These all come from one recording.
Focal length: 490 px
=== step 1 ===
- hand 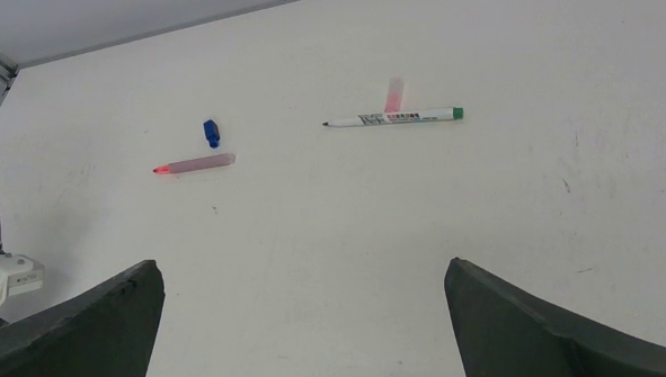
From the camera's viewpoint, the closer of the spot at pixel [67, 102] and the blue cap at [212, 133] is the blue cap at [212, 133].
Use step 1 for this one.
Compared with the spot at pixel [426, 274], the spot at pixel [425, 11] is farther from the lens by 14.6 centimeters.
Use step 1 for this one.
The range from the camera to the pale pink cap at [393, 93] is 48.2 centimeters.
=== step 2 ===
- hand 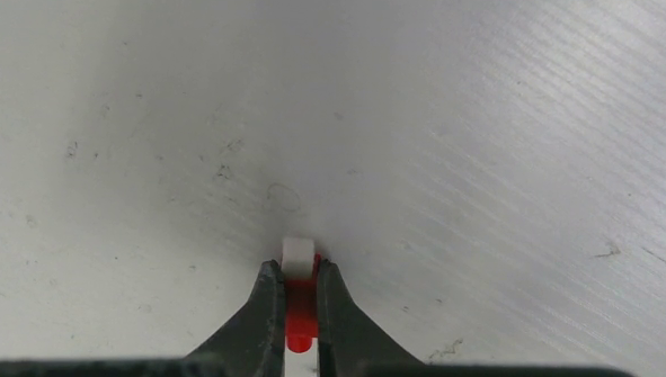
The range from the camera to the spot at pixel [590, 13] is 10.3 centimeters.
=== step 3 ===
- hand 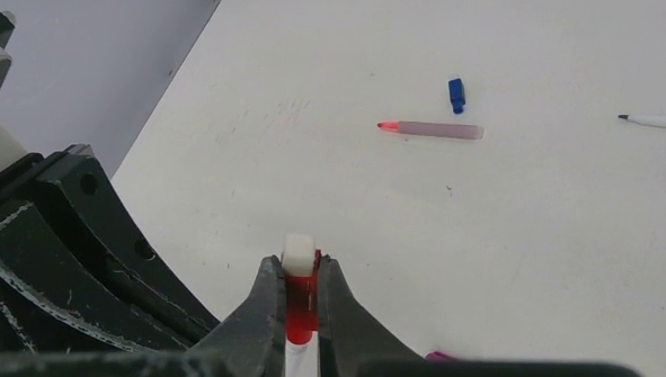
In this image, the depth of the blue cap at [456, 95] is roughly 45.7 centimeters.
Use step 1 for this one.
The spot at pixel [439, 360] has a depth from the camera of 34.3 centimeters.
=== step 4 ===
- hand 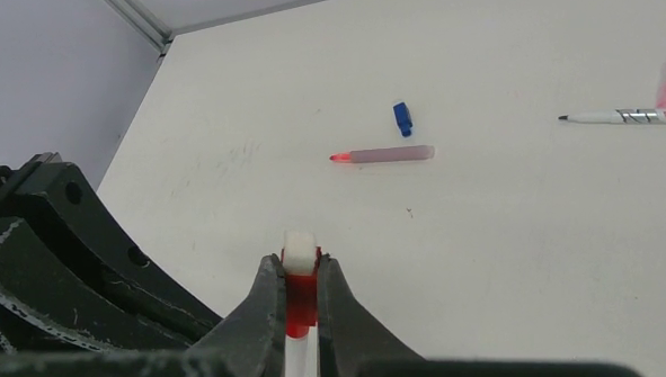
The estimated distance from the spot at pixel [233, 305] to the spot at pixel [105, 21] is 56.9 centimeters.
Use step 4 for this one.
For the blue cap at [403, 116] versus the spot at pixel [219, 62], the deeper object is the spot at pixel [219, 62].
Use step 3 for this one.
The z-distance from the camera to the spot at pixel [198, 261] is 52.1 centimeters.
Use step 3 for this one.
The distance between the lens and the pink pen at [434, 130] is 46.0 centimeters.
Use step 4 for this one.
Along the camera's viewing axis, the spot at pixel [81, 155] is 75.4 centimeters out.
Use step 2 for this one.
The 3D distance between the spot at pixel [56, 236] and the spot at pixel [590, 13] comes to 16.5 centimeters.
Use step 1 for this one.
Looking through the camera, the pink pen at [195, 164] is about 52.8 centimeters away.
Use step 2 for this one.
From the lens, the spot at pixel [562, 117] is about 11.5 centimeters away.
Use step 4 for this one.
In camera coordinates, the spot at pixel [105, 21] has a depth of 77.8 centimeters.
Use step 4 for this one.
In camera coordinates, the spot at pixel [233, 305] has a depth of 45.9 centimeters.
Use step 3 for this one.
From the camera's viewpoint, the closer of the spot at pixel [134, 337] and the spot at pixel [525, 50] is the spot at pixel [134, 337].
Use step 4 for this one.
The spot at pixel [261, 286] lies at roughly 11.4 centimeters from the camera.
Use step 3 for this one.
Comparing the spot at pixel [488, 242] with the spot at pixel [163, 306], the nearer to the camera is the spot at pixel [163, 306].
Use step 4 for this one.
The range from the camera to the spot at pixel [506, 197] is 38.5 centimeters.
